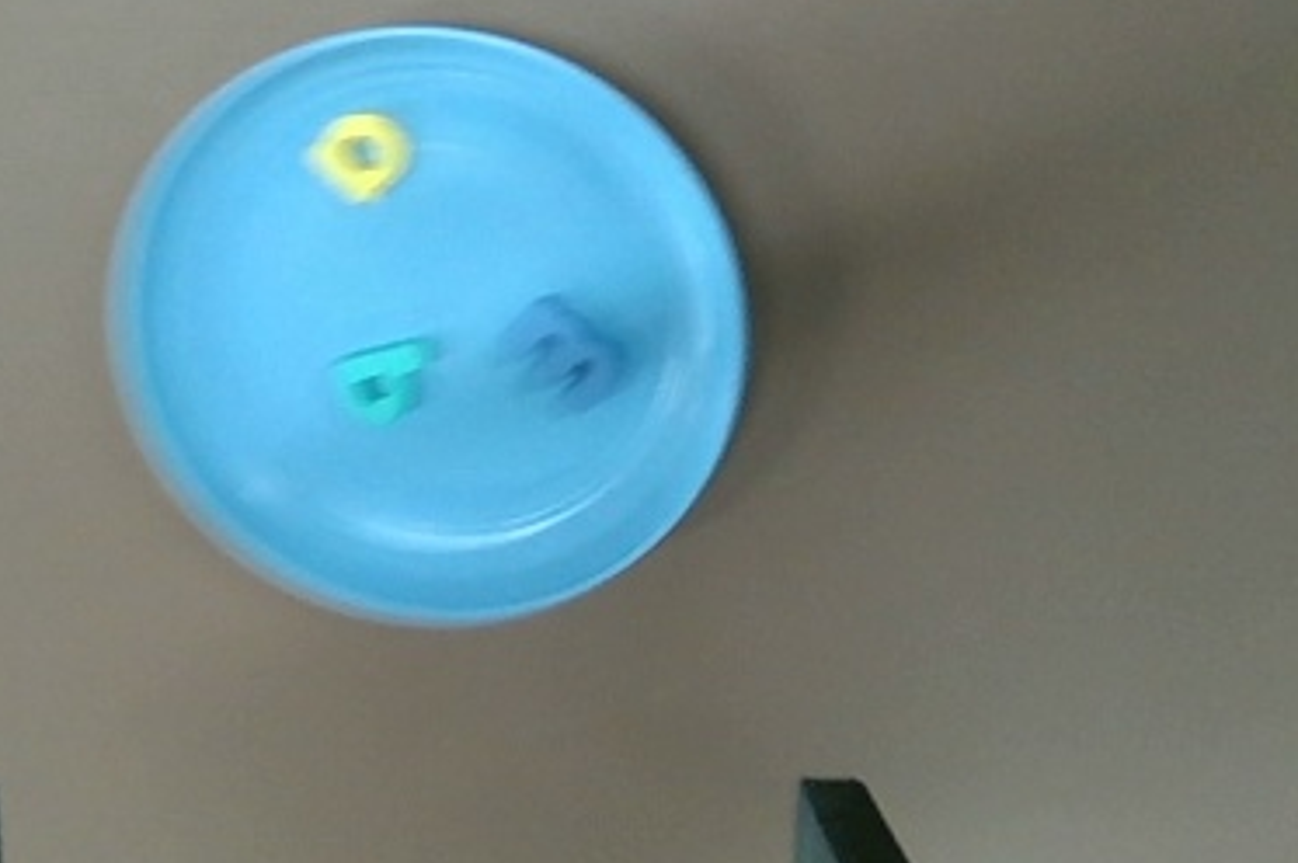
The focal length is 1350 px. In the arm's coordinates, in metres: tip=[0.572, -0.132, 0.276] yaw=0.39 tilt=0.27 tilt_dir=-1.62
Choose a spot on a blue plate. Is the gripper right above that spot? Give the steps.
Blue plate: at (234, 461)
Spot straight below the gripper: (556, 205)
Offset right in the picture ≈ -0.107 m
Offset up in the picture ≈ -0.085 m
Picture right, in the arm's axes = (cos(yaw), sin(yaw)) = (cos(0.39), sin(0.39)) = (0.925, 0.380)
Picture up, in the arm's axes = (-sin(yaw), cos(yaw)) = (-0.380, 0.925)
Move = offset right × picture right + offset up × picture up = -0.107 × (0.925, 0.380) + (-0.085) × (-0.380, 0.925) = (-0.067, -0.119) m
Goal = tip + move = (0.572, -0.132) + (-0.067, -0.119) = (0.505, -0.251) m
Distance to move = √((-0.067)² + (-0.119)²) = 0.137 m
Lined up (within 0.02 m)? 0.137 ≥ 0.02, so no
